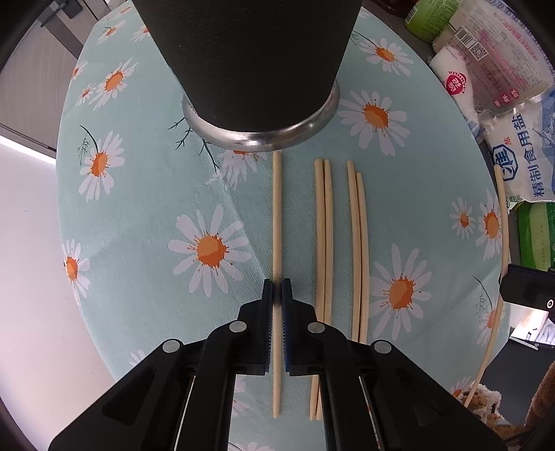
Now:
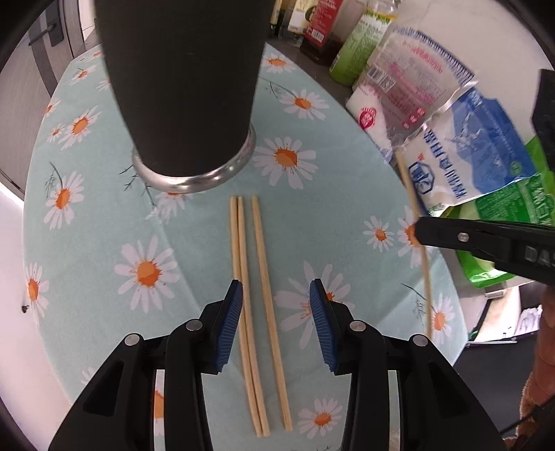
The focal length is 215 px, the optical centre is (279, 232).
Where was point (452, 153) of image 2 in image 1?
[537, 147]
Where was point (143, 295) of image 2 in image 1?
[205, 276]
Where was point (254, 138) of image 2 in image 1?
[338, 89]
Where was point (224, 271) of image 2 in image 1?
[305, 251]
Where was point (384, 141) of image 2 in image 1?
[472, 113]
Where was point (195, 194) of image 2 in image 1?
[269, 154]
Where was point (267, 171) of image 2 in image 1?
[356, 131]
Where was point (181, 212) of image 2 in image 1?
[252, 176]
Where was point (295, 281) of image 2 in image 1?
[381, 266]
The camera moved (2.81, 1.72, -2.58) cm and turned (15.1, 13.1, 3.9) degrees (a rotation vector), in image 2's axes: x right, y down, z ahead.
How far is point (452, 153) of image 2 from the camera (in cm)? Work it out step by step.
Match in image 1: (537, 147)
Lens distortion: too large to triangulate
Depth ≈ 16.8 cm
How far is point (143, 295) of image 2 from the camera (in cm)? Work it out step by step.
Match in image 1: (205, 276)
Lens distortion: too large to triangulate
Depth ≈ 12.9 cm
